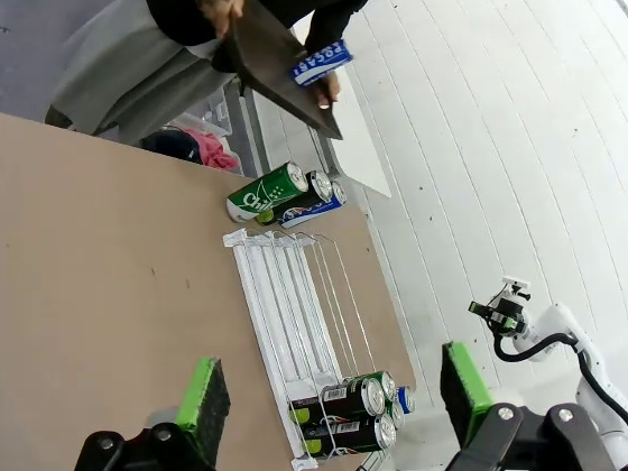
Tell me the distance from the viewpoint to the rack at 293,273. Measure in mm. 732 mm
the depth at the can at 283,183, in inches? 23.0 in
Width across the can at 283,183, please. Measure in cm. 4.7 cm
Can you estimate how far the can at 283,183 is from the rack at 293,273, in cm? 20.7 cm
